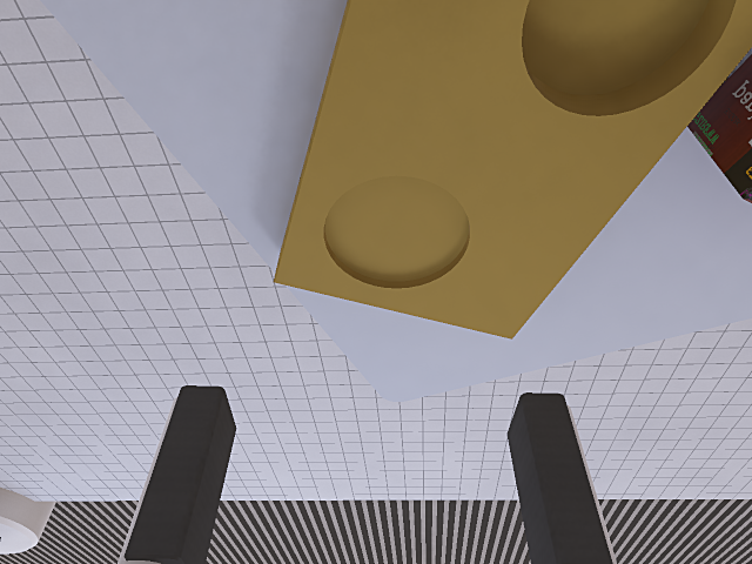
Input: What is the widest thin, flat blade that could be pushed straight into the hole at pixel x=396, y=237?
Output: 2 in
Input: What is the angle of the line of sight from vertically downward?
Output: 45°
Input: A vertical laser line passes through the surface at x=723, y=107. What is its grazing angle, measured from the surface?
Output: 0°
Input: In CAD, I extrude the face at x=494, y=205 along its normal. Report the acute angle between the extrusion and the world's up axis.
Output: 0°
